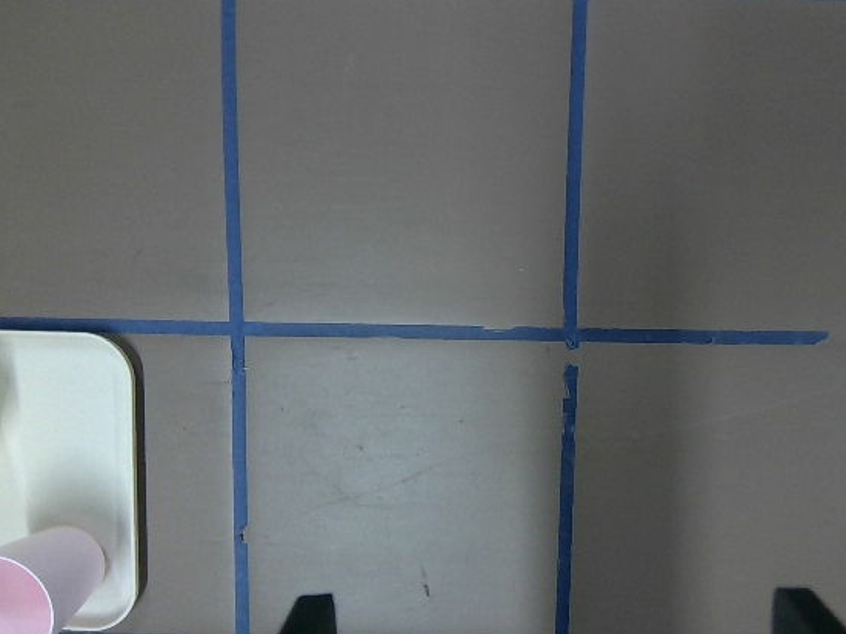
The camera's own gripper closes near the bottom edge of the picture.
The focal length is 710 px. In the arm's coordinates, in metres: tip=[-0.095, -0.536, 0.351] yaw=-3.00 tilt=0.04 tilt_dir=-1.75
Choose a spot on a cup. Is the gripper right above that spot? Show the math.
Cup: at (51, 570)
Going straight down, the gripper lands at: (509, 391)
Offset right in the picture: about -0.303 m
Offset up in the picture: about -0.102 m
Picture right, in the arm's axes = (cos(yaw), sin(yaw)) = (cos(-3.00), sin(-3.00)) = (-0.990, -0.141)
Picture up, in the arm's axes = (-sin(yaw), cos(yaw)) = (0.141, -0.990)
Move = offset right * picture right + offset up * picture up = -0.303 * (-0.990, -0.141) + (-0.102) * (0.141, -0.990) = (0.286, 0.144) m
Goal = tip + move = (-0.095, -0.536) + (0.286, 0.144) = (0.191, -0.392) m
Distance to move = sqrt(0.286^2 + 0.144^2) = 0.320 m
Lined up (within 0.02 m)? 0.320 >= 0.02, so no
